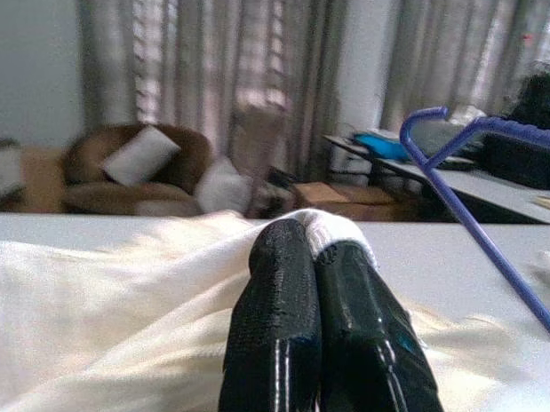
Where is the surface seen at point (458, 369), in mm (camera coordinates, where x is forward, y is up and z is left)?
(327, -151, -168)

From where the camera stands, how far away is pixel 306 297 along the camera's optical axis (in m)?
0.065

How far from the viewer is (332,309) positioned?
0.065 m

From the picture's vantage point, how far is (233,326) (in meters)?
0.065

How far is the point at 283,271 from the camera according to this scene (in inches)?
2.73

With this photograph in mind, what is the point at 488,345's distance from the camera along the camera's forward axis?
13.50 inches

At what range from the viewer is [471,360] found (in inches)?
13.31

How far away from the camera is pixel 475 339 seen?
345mm

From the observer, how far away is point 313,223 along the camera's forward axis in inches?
3.84

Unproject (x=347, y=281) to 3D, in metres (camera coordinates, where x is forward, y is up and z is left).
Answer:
(0.068, -0.014, -0.014)

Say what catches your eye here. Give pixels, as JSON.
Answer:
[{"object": "cloth", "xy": [124, 289]}]
